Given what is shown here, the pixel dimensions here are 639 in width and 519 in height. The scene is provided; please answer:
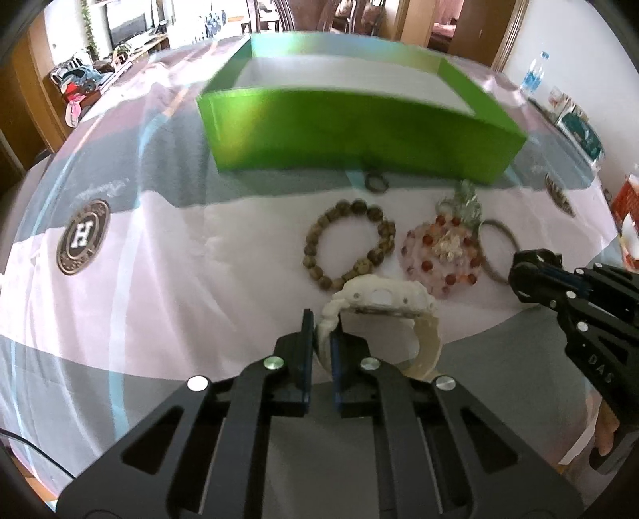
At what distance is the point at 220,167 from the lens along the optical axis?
180 mm

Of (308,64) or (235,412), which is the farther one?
(308,64)

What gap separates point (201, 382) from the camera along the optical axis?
63 mm

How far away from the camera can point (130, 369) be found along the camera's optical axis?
0.354ft

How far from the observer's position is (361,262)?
149 millimetres

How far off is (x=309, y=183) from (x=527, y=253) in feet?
0.569

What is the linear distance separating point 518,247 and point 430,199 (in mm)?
103

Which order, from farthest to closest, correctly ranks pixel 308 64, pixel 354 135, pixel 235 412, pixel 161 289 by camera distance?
pixel 308 64 → pixel 354 135 → pixel 161 289 → pixel 235 412

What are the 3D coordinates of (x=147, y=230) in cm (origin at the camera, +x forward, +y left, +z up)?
(13.6, 11.6, 1.5)

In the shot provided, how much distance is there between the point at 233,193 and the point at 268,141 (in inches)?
1.87

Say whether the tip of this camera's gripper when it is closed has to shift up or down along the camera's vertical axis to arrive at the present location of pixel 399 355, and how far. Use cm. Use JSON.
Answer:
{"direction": "down", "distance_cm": 2.5}

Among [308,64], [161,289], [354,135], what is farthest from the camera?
[308,64]

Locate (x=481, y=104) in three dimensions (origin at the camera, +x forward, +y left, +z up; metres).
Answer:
(0.198, -0.186, 0.170)

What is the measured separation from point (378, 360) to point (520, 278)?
0.420ft

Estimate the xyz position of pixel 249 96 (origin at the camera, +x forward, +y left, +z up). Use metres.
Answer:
(0.126, 0.044, 0.098)

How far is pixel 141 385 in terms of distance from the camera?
0.344 ft

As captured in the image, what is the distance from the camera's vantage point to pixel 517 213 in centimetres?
19.5

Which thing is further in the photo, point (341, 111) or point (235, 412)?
point (341, 111)

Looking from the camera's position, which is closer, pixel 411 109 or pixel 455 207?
pixel 411 109

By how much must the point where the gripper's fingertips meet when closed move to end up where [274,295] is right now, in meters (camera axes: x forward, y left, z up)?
(0.011, 0.026, 0.010)

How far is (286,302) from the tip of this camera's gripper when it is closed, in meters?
0.022

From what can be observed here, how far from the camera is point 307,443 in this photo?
0.102 metres

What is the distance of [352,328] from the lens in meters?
0.135

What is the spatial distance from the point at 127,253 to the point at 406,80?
1.303ft

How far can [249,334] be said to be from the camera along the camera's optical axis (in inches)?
5.08

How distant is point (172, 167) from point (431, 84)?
0.360 meters

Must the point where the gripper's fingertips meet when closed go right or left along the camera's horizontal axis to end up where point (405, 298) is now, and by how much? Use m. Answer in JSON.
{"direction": "right", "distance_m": 0.039}
